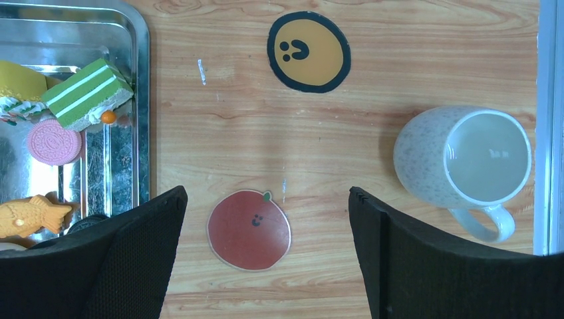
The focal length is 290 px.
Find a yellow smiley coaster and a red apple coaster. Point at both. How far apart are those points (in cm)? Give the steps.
Yellow smiley coaster: pixel (308, 49), depth ≈ 29.7 cm
Red apple coaster: pixel (249, 237), depth ≈ 29.5 cm
Gap in the image plane ≈ 20.5 cm
Depth gap = 29.7 - 29.5 = 0.2 cm
Straight-line distance = √(gap in the image plane² + depth gap²) = √(20.5² + 0.2²) = 20.5 cm
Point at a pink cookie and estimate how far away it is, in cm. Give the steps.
Location: (53, 142)
Edges: (31, 131), (76, 157)
Size in pixels = √((76 - 31)² + (157 - 131)²) = 52 px
Physical size ≈ 4.7 cm
Depth = focal length × physical size / size in pixels = 290 × 4.7 / 52 = 26.2 cm
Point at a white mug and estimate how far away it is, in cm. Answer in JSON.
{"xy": [463, 159], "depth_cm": 28.9}
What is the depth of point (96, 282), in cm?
7.4
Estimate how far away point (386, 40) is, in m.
0.31
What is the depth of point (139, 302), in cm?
9.7
